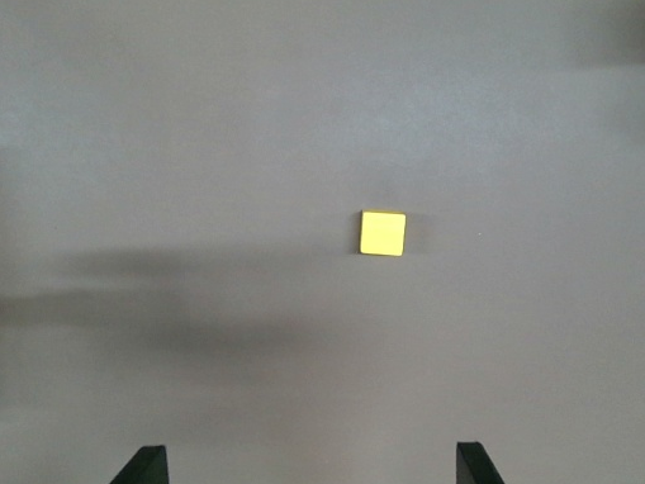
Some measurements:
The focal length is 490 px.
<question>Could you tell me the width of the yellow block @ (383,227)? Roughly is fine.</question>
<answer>Roughly 5cm.</answer>
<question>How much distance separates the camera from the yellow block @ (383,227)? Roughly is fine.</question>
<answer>Roughly 58cm.</answer>
